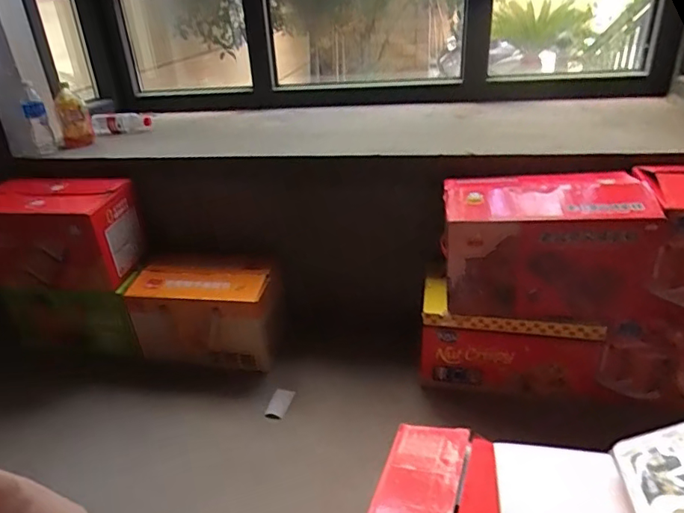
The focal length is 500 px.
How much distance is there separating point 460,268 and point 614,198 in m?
0.352

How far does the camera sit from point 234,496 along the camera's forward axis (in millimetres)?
1105

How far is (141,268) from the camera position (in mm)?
1413

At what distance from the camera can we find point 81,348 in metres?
1.430

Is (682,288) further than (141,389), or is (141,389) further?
(141,389)

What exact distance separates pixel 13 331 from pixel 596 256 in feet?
5.173

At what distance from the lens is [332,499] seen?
43.01 inches

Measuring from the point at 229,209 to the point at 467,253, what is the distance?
73.8cm

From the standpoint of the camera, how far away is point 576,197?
3.814ft

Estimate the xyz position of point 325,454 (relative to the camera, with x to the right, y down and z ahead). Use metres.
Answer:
(-0.040, 0.465, 1.182)

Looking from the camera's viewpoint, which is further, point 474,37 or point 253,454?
point 474,37

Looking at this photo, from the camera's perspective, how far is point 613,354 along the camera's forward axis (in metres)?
1.213

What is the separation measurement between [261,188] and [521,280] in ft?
2.522

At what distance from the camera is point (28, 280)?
1.384m

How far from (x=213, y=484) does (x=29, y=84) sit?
1170 mm

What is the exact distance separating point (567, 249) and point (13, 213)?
135.6 cm

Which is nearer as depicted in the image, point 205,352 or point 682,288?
point 682,288

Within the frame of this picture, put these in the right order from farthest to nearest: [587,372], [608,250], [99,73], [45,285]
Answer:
[99,73], [45,285], [587,372], [608,250]

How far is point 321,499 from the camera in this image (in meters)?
1.093

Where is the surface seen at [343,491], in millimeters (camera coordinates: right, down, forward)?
(2, 516, 1106)

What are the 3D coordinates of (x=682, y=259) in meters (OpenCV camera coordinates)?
(0.708, 0.006, 1.089)

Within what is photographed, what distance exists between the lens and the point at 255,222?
1557mm

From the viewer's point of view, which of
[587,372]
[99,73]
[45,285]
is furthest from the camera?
[99,73]
